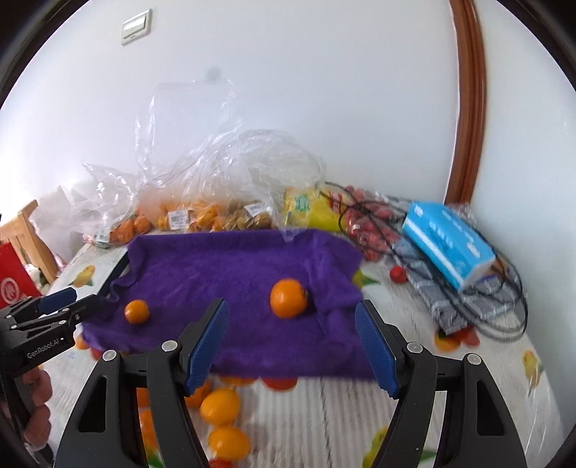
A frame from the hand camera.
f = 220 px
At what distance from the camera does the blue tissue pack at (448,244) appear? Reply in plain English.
In this image, the depth of the blue tissue pack at (448,244) is roughly 262 millimeters.
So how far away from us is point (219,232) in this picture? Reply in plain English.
Point (219,232) lies at roughly 343 millimeters from the camera.
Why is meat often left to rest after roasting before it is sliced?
So it keeps more of its juices.
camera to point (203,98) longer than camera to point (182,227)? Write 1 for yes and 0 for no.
0
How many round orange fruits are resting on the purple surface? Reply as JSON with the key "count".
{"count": 2}
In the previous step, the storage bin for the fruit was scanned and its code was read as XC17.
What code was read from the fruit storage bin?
The code read from the bin was XC17.
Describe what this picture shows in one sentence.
Two black gripper arms reach over a table with a patterned cover, where round orange fruits, a purple tray-like surface, clear plastic bags, a blue pack and a coiled black cable are laid out.
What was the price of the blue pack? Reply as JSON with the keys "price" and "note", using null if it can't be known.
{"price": null, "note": "The photo can't show what the pack cost, so I can't tell."}
